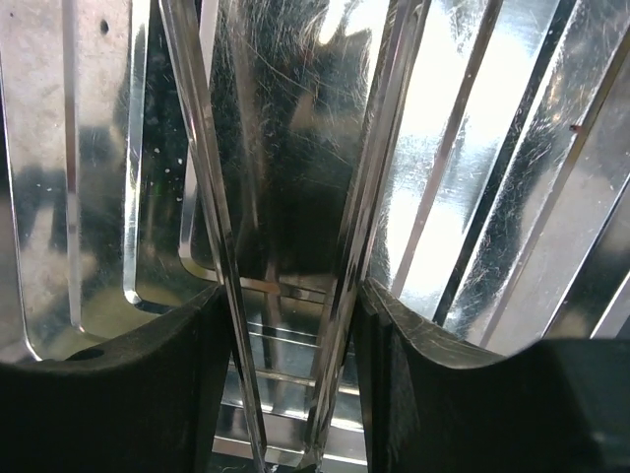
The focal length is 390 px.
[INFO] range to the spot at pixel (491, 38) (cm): 12.1
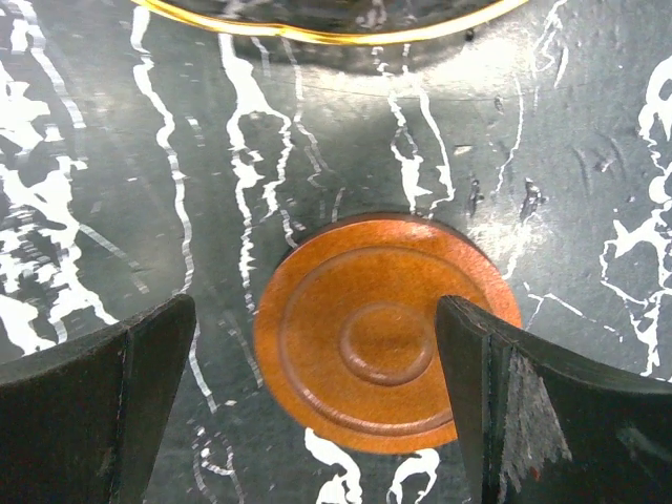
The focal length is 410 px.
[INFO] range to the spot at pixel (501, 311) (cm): 15.5
